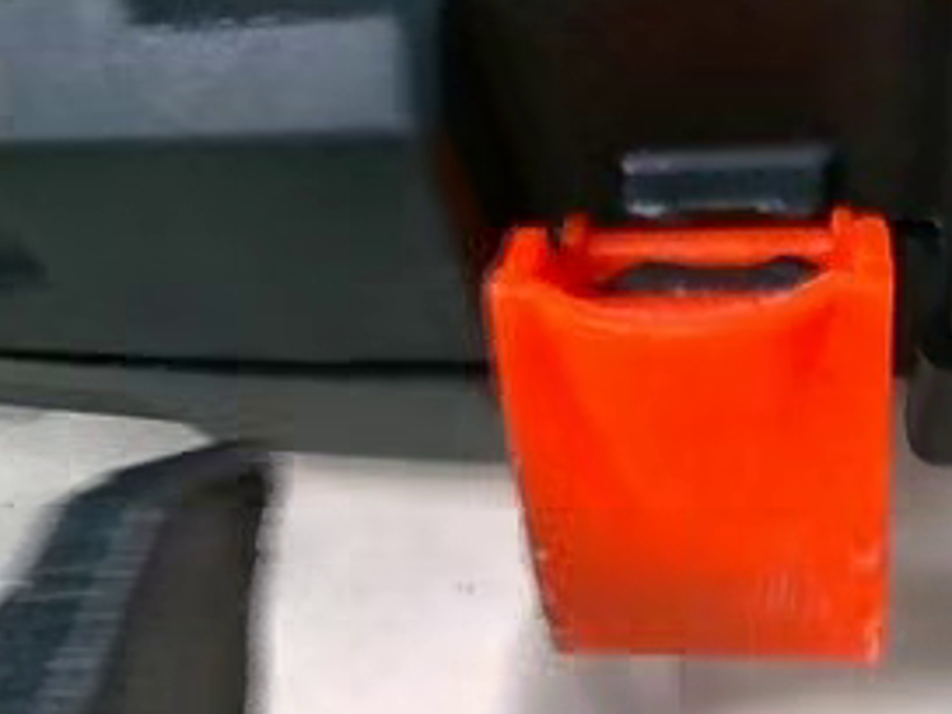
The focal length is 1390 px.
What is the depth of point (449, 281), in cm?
10.9
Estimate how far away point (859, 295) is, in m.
0.09
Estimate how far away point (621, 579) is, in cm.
10.4
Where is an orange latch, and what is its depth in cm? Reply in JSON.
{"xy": [694, 379], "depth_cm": 9.3}
